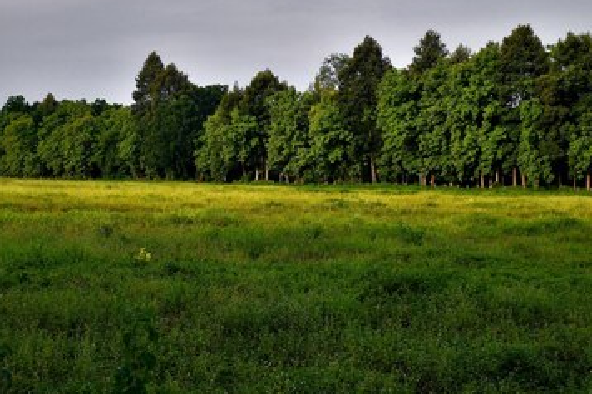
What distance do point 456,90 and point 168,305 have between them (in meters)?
58.4

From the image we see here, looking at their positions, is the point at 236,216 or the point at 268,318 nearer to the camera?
the point at 268,318

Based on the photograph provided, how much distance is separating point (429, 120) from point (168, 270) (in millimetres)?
55433

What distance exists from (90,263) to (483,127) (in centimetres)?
5426

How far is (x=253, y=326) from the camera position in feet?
28.8

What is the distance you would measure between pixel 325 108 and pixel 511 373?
207 ft

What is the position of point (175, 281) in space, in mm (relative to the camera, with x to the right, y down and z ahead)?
(-2074, 1450, 11068)

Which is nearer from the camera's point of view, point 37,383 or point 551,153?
point 37,383

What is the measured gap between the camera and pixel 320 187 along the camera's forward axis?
56.6 metres

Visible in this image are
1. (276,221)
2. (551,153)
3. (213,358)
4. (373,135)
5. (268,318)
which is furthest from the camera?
(373,135)

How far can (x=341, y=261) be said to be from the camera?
1363 centimetres

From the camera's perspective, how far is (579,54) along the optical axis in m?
58.7

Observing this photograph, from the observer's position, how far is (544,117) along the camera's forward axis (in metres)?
58.6

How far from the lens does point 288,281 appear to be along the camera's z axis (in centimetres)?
1180

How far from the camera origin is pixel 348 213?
2583cm

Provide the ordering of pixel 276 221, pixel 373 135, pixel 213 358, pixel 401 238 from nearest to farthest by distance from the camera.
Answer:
pixel 213 358
pixel 401 238
pixel 276 221
pixel 373 135

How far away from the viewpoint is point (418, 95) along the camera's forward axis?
68082 millimetres

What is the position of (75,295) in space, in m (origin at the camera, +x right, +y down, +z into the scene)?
(-3.38, 1.50, 9.81)

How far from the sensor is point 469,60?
6459cm

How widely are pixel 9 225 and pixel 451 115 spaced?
50787 mm

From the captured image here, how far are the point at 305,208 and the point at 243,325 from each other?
19.4m

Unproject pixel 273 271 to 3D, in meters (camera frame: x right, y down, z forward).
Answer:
(-0.44, 1.44, 12.54)

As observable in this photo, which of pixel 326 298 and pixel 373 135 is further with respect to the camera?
pixel 373 135
